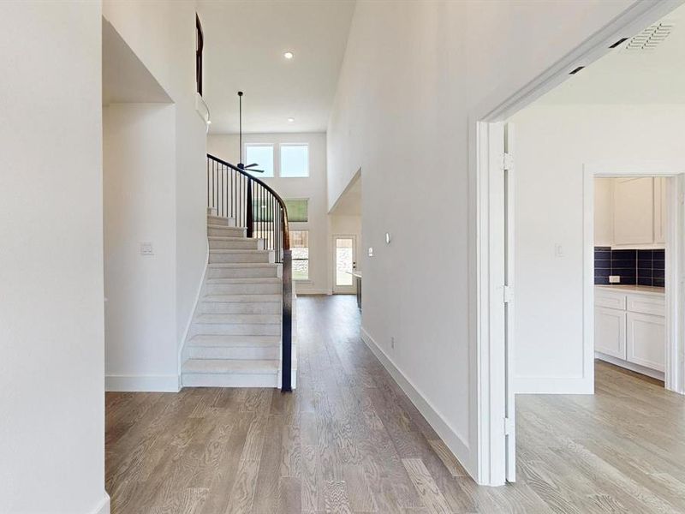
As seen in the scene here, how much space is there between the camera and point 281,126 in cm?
1120

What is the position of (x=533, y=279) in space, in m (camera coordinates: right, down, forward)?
(1.79, 0.21, 3.60)

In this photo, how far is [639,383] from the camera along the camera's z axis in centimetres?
388

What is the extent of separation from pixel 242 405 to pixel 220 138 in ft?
33.0

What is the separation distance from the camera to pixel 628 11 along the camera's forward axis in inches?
46.7

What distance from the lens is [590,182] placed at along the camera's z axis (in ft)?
11.9

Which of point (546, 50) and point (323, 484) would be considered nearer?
point (546, 50)

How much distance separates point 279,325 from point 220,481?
7.15 feet

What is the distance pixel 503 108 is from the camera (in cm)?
192

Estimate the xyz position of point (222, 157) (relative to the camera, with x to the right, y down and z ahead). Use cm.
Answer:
(-361, -299, 1158)

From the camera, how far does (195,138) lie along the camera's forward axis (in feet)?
13.8

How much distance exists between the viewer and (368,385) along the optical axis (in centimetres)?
370

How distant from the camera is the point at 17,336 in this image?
1.21 m

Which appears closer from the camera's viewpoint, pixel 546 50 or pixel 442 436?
pixel 546 50

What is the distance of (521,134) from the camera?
11.9 feet

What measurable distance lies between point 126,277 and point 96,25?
92.8 inches

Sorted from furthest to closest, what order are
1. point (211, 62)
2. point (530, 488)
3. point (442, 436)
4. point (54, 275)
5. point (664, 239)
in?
point (211, 62) > point (664, 239) > point (442, 436) > point (530, 488) > point (54, 275)

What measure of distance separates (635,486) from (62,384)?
282 centimetres

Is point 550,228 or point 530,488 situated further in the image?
point 550,228

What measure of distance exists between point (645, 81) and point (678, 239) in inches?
61.0

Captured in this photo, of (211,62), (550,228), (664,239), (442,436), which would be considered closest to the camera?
(442,436)

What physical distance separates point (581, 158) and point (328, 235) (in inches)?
344

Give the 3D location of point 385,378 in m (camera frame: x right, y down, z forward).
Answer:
(0.44, 1.24, 3.94)
